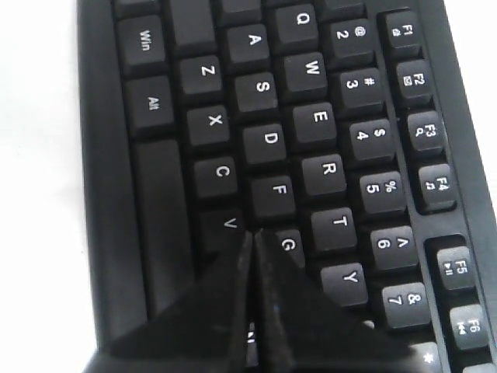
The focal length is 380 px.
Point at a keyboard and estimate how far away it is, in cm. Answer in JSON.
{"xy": [309, 120], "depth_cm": 13.7}
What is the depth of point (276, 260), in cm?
9.4
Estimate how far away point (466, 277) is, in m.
0.129
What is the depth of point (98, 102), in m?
0.143
